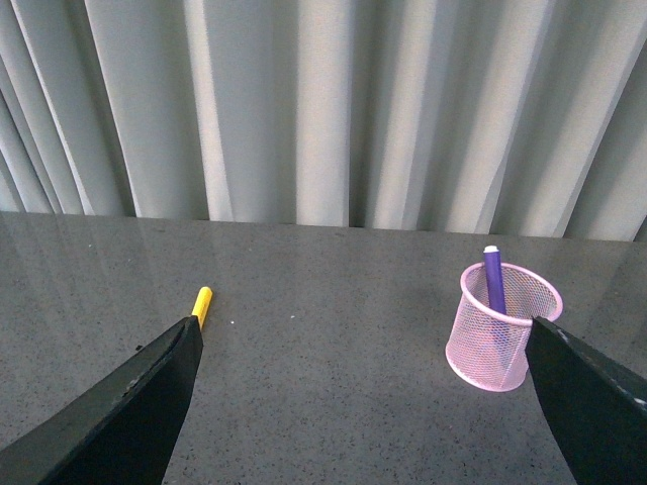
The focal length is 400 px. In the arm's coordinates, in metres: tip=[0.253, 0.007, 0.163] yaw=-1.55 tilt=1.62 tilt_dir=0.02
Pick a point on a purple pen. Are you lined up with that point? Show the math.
Purple pen: pixel (494, 282)
Where the gripper would land, going straight down: below the image
Gap right in the image: about 0.167 m
Gap up in the image: about 0.257 m
Image right, in the arm's axes = (cos(yaw), sin(yaw)) = (cos(-1.55), sin(-1.55)) = (0.021, -1.000)
Image up, in the arm's axes = (-sin(yaw), cos(yaw)) = (1.000, 0.021)
Move = gap right * image right + gap up * image up = 0.167 * (0.021, -1.000) + 0.257 * (1.000, 0.021) = (0.261, -0.162) m
Target = tip + move = (0.253, 0.007) + (0.261, -0.162) = (0.514, -0.155) m
Distance to move = sqrt(0.261^2 + (-0.162)^2) = 0.307 m
Lined up (within 0.02 m)? 0.307 >= 0.02, so no
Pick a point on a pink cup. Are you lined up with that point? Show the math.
Pink cup: pixel (502, 327)
Where the gripper would land, going straight down: below the image
Gap right in the image: about 0.153 m
Gap up in the image: about 0.197 m
Image right, in the arm's axes = (cos(yaw), sin(yaw)) = (cos(-1.55), sin(-1.55)) = (0.021, -1.000)
Image up, in the arm's axes = (-sin(yaw), cos(yaw)) = (1.000, 0.021)
Move = gap right * image right + gap up * image up = 0.153 * (0.021, -1.000) + 0.197 * (1.000, 0.021) = (0.200, -0.149) m
Target = tip + move = (0.253, 0.007) + (0.200, -0.149) = (0.453, -0.142) m
Distance to move = sqrt(0.200^2 + (-0.149)^2) = 0.249 m
Lined up (within 0.02 m)? 0.249 >= 0.02, so no
